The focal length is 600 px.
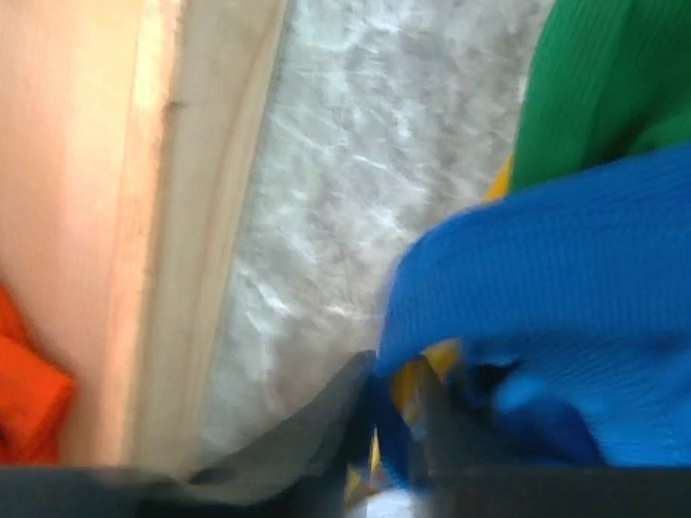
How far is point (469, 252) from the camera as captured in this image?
4.66 inches

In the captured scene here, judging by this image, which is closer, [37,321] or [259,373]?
[259,373]

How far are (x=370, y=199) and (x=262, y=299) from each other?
2.85 inches

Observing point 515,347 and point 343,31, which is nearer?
point 515,347

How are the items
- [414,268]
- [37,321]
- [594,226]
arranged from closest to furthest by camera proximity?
[594,226]
[414,268]
[37,321]

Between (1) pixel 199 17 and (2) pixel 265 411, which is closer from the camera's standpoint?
(1) pixel 199 17

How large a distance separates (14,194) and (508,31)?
25.5 cm

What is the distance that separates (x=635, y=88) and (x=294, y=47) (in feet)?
0.476

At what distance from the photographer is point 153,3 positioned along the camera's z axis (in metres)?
0.186

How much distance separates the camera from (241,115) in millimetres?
229

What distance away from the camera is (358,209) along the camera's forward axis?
232mm

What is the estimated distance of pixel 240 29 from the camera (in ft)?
0.682

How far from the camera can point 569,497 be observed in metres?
0.031

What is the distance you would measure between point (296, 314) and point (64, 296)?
135 mm

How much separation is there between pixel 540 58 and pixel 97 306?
260 millimetres

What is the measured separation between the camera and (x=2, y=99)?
0.990ft

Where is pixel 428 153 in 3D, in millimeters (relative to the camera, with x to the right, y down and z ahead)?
(30, -37, 212)

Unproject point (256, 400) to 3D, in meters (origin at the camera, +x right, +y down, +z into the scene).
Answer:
(-0.042, 0.068, 0.288)

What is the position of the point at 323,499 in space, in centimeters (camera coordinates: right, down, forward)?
(-0.3, 3.1, 7.6)

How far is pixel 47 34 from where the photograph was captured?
0.276 metres

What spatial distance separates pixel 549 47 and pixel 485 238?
38 millimetres

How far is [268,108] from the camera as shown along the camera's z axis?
23.8 centimetres

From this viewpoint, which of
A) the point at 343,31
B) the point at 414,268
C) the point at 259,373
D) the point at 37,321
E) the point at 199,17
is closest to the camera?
the point at 414,268
